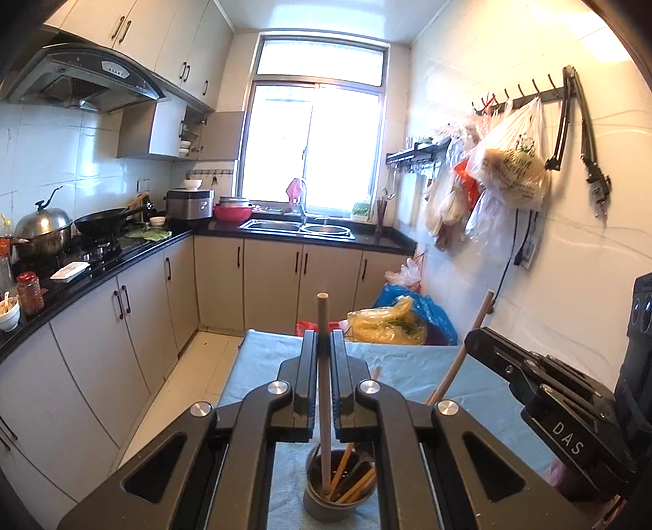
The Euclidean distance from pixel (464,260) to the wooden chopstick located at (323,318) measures 106.3 cm.
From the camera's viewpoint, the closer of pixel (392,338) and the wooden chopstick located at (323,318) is the wooden chopstick located at (323,318).
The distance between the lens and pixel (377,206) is 189.5 cm.
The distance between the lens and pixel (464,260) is 97.5 cm.
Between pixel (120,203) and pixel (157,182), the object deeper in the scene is pixel (157,182).
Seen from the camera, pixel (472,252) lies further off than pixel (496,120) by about 27.3 cm.
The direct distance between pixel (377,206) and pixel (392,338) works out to 126.7 cm.
